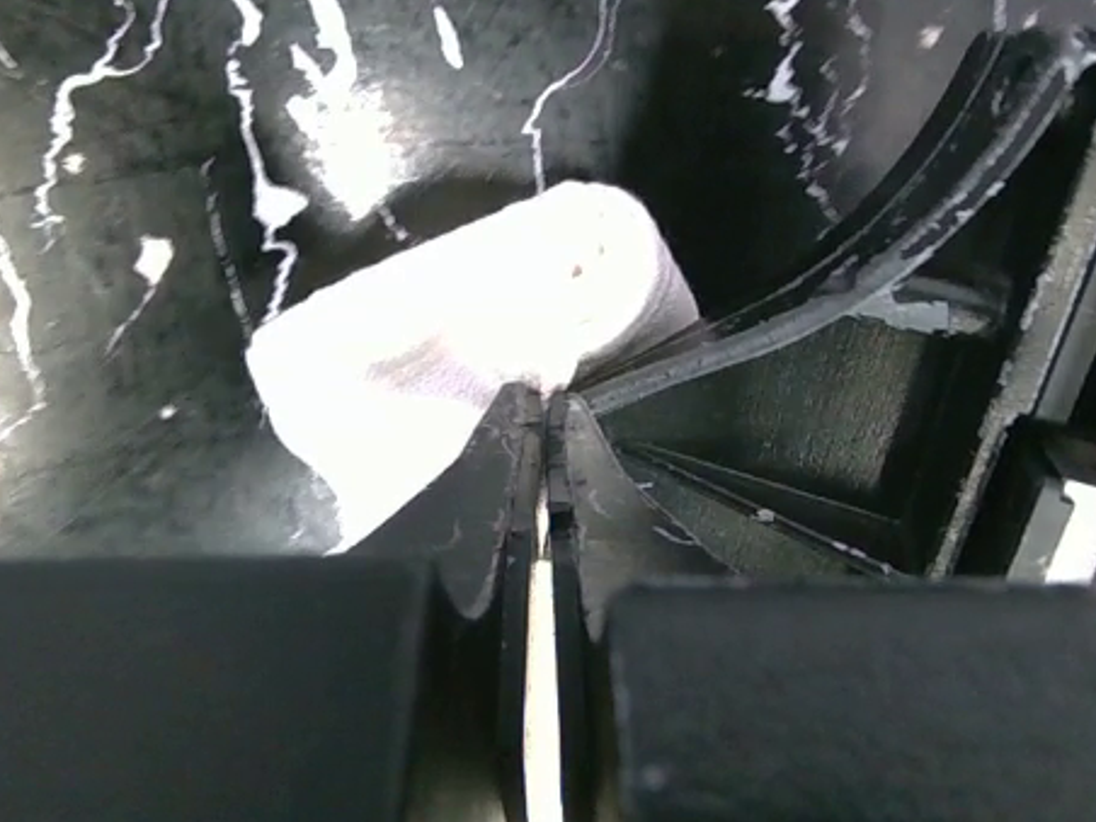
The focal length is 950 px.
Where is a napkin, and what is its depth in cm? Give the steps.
Location: (476, 328)
Edges: (288, 448), (649, 211)
Span in the image = sqrt((649 - 288)**2 + (448 - 211)**2) = 432 px
Actual span ~ 7.2 cm
Distance = focal length * actual span / span in the image = 950 * 7.2 / 432 = 15.8 cm
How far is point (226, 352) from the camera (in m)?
0.16
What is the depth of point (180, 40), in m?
0.14
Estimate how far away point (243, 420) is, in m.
0.16
